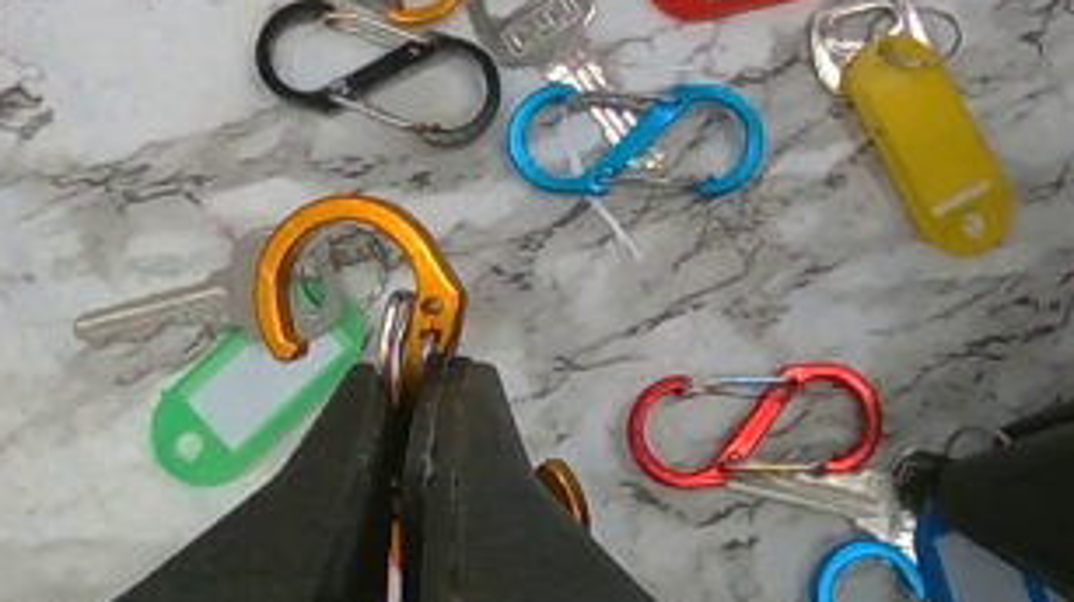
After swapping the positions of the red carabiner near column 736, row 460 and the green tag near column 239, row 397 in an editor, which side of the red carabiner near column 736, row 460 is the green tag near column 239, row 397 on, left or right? Right
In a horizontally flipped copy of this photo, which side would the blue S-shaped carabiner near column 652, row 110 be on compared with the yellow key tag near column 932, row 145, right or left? Right
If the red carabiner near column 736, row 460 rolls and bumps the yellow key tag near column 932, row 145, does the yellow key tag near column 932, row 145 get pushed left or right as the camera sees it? Right
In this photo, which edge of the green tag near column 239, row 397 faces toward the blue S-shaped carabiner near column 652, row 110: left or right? Right
